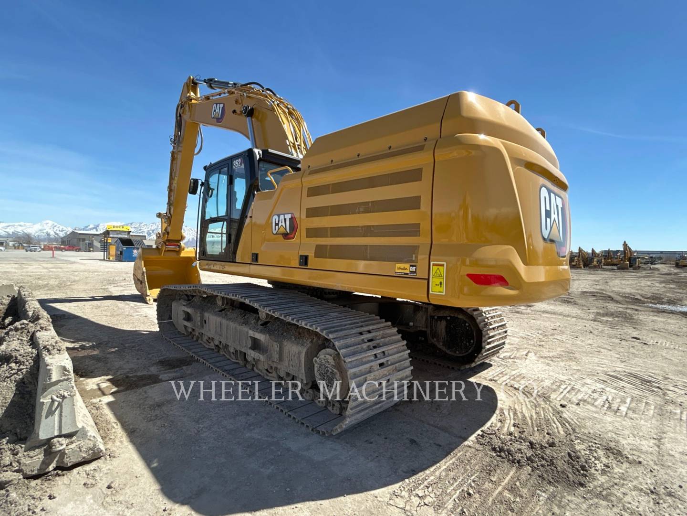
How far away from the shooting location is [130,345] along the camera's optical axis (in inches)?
218

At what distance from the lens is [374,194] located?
3.21 metres

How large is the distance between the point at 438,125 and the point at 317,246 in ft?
5.19

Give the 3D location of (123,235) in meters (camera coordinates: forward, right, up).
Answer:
(33.25, -20.22, 2.04)

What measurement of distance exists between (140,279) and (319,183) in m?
6.63

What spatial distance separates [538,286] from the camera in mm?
2771

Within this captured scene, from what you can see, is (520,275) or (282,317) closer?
(520,275)

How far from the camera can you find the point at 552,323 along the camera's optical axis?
792cm

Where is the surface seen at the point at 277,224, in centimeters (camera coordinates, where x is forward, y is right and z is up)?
(414, -76, 38)

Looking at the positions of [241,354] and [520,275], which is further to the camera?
[241,354]

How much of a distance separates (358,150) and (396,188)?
68 cm

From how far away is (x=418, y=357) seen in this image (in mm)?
5098

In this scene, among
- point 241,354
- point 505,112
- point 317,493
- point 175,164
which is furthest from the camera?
point 175,164

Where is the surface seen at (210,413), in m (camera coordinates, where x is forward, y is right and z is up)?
(3.42, -1.26, -1.46)

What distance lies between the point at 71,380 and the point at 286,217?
7.78 feet

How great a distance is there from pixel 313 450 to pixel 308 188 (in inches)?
96.5

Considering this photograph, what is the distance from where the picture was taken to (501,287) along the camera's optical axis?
8.39 ft

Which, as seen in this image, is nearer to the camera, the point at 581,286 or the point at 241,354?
the point at 241,354

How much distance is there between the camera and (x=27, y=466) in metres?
2.35

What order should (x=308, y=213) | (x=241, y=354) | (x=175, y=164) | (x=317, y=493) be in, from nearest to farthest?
(x=317, y=493) < (x=308, y=213) < (x=241, y=354) < (x=175, y=164)

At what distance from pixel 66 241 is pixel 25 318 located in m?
89.5

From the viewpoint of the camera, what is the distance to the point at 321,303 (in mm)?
4059

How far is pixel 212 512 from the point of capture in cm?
218
